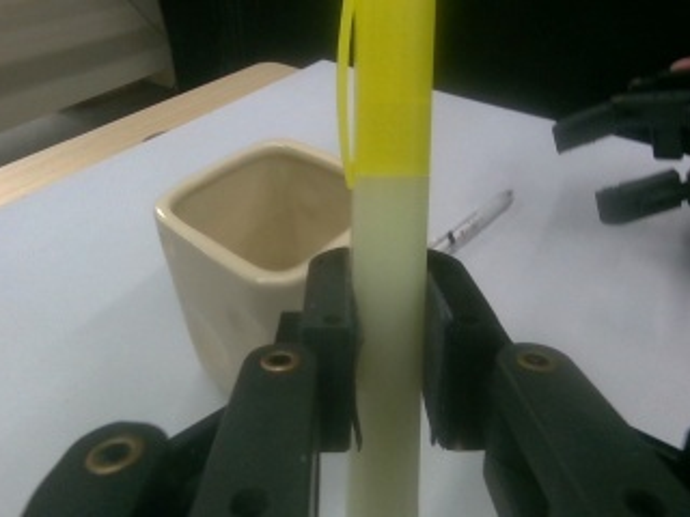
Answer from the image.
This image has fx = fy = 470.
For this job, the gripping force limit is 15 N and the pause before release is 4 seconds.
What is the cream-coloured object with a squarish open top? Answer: It is a ceramic cup or pot-like container.
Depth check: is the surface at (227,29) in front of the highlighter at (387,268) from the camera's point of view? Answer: No
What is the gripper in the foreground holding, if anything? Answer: It is holding a yellow-capped marker or highlighter upright between its jaws.
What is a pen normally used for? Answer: Writing or drawing
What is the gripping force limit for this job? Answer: 15 N
